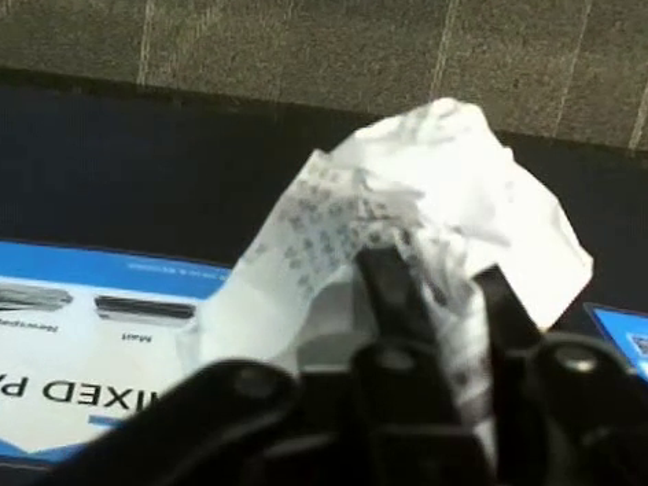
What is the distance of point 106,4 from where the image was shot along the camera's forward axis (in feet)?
3.335

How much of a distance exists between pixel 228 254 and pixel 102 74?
0.455m

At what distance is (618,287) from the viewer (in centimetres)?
73.5

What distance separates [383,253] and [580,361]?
1.65 inches

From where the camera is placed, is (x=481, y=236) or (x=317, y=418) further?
(x=481, y=236)

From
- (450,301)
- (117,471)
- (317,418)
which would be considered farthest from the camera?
(450,301)

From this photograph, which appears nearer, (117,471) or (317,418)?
(117,471)

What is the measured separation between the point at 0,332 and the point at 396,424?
458 mm

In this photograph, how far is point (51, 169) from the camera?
2.486 feet

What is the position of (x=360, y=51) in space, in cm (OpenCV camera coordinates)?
(3.8, -20.4, 106.4)

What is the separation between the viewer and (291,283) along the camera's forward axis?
0.169 meters

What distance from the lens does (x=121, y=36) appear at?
103.2 centimetres

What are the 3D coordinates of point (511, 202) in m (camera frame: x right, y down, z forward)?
(0.031, -0.007, 0.173)

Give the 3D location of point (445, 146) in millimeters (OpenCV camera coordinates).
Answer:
(21, -17, 174)

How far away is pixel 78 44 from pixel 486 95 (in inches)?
17.31

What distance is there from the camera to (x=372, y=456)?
0.103 metres

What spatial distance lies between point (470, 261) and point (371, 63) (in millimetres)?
927

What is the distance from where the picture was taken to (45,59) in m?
1.035

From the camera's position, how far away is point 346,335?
15.8 centimetres

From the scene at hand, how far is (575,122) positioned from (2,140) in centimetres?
62.6

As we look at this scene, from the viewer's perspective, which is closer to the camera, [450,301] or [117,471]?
[117,471]

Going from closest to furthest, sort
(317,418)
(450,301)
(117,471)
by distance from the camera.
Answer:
(117,471), (317,418), (450,301)

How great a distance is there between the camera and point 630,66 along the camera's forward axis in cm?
109.8
